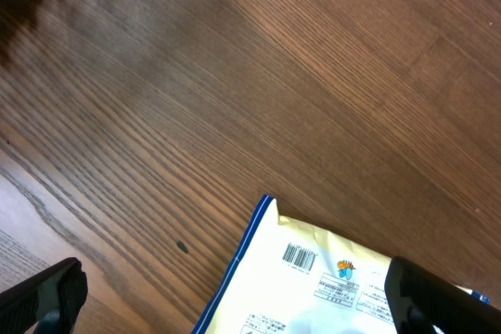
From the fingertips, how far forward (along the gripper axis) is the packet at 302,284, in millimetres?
107 millimetres
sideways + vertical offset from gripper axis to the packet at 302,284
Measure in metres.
0.056 metres right / 0.121 metres down
